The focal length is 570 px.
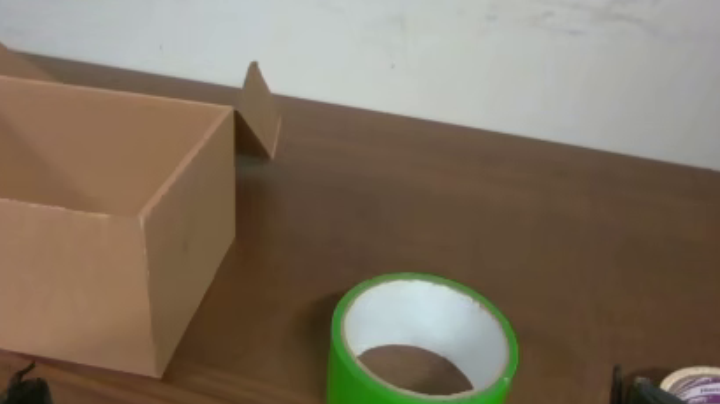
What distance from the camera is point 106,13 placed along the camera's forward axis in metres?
0.634

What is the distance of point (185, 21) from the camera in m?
0.622

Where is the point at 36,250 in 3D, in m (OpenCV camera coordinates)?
(-0.149, 0.022, 0.255)

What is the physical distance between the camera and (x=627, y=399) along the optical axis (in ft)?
0.304

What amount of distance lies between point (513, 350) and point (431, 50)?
39.1cm

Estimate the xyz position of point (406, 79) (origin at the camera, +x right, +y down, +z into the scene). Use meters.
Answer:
(0.049, -0.130, 0.610)

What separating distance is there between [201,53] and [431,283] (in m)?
0.445

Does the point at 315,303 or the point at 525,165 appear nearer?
the point at 315,303

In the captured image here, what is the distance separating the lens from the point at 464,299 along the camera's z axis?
0.307 meters

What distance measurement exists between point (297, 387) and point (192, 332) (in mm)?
72

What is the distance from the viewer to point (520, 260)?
42.1 cm

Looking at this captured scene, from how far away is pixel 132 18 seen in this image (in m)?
0.631

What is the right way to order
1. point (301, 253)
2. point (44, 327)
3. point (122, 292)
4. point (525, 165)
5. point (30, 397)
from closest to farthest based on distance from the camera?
point (30, 397)
point (122, 292)
point (44, 327)
point (301, 253)
point (525, 165)

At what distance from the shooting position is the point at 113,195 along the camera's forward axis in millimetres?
400

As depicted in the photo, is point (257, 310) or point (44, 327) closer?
point (44, 327)

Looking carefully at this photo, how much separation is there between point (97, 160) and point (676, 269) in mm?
427

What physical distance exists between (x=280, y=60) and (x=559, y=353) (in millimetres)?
427

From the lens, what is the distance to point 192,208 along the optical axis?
0.308 metres

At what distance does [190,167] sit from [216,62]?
381 mm

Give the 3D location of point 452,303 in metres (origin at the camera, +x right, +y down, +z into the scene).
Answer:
(0.050, 0.055, 0.314)

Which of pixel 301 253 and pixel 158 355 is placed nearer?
pixel 158 355

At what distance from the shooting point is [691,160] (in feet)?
1.950

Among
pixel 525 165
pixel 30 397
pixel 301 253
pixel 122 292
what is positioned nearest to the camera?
pixel 30 397
